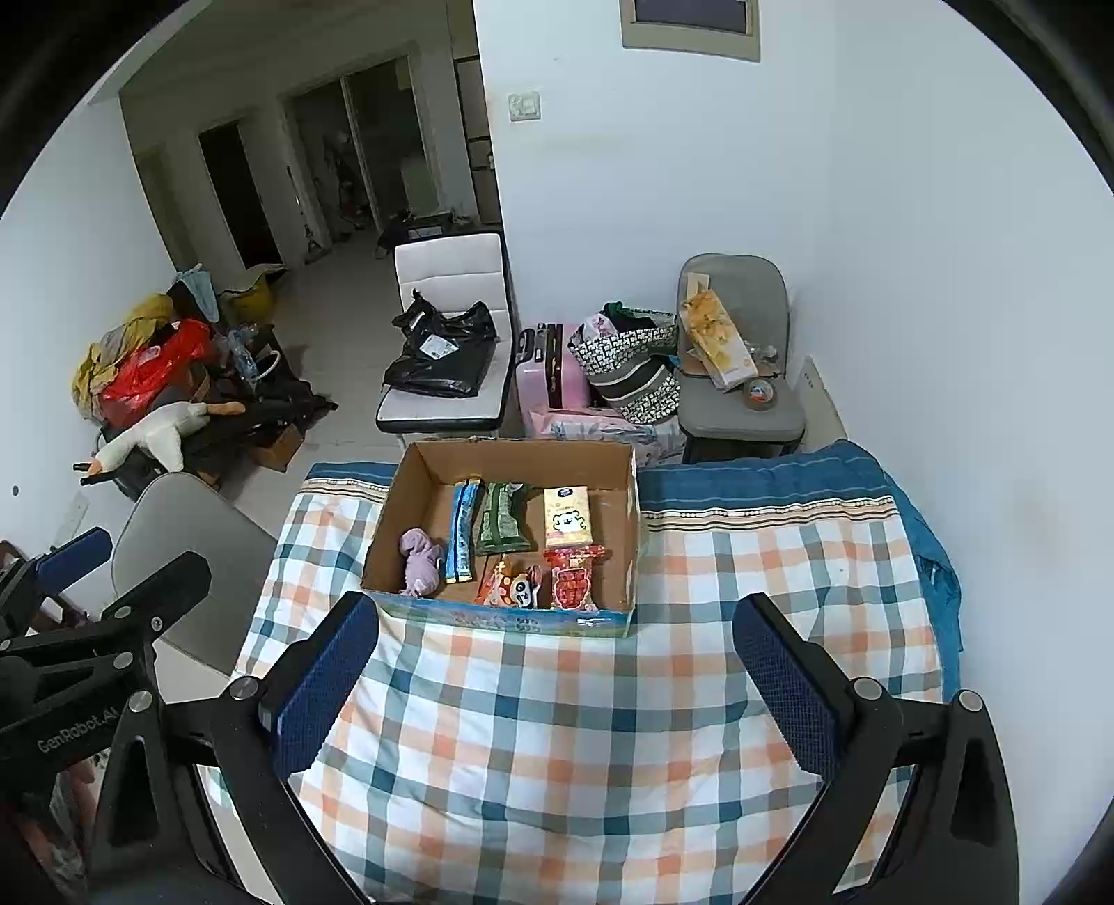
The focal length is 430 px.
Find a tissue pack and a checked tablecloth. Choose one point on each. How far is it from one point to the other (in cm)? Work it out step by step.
Tissue pack: pixel (568, 519), depth: about 60.1 cm
Checked tablecloth: pixel (592, 732), depth: about 45.7 cm
Difference in the image plane: about 25.3 cm
Depth difference = 60.1 - 45.7 = 14.4 cm
Straight-line distance = sqrt(difference in the image plane^2 + depth difference^2) = sqrt(25.3^2 + 14.4^2) = 29.1 cm
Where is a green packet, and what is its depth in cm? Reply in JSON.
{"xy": [502, 519], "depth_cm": 63.0}
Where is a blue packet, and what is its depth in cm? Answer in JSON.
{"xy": [461, 533], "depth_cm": 63.1}
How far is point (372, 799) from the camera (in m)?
0.38
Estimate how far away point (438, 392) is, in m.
1.36
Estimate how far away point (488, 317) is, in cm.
143.7
